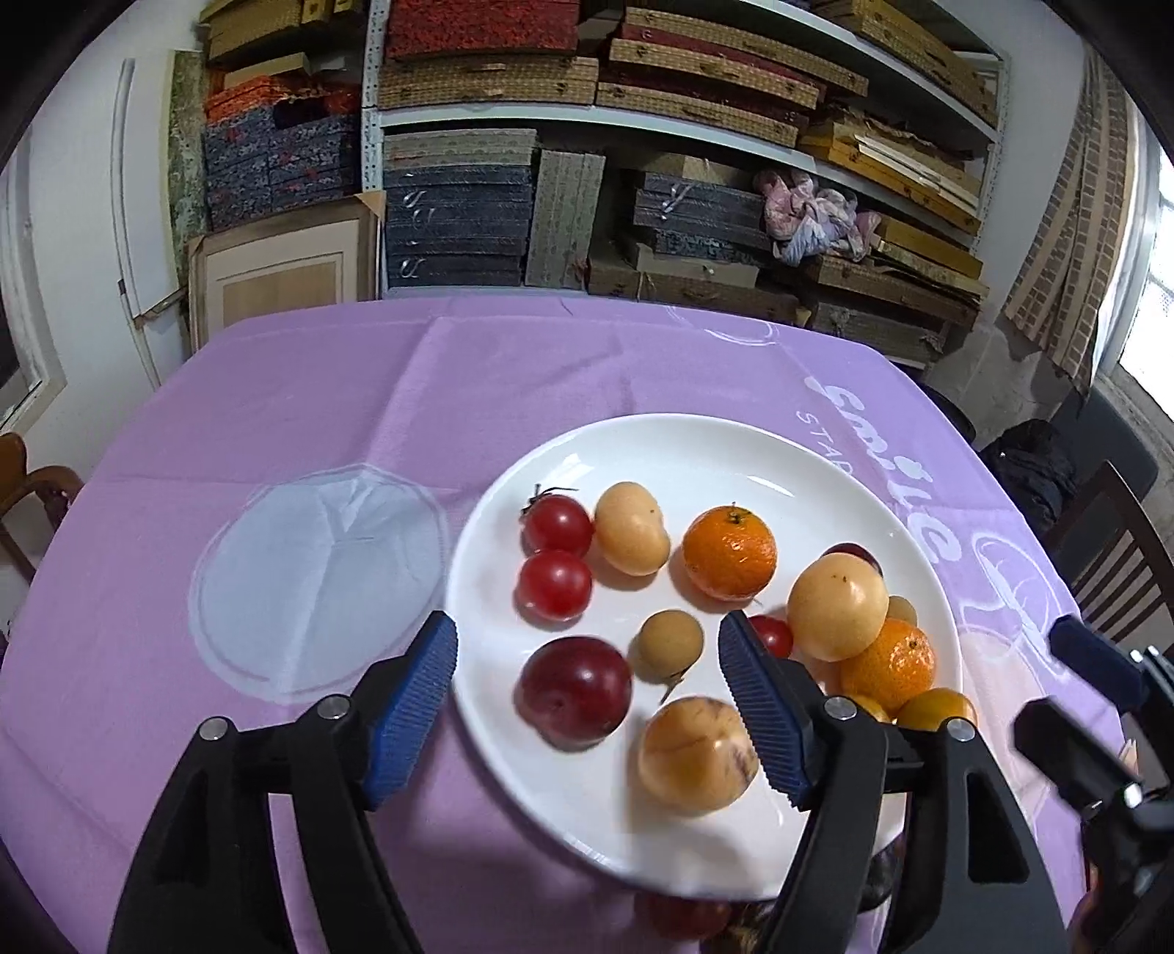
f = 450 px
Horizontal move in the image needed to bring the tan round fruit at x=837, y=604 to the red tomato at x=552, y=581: left.
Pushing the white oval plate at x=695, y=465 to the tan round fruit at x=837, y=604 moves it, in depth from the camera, closer
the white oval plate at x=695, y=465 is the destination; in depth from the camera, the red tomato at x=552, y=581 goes farther
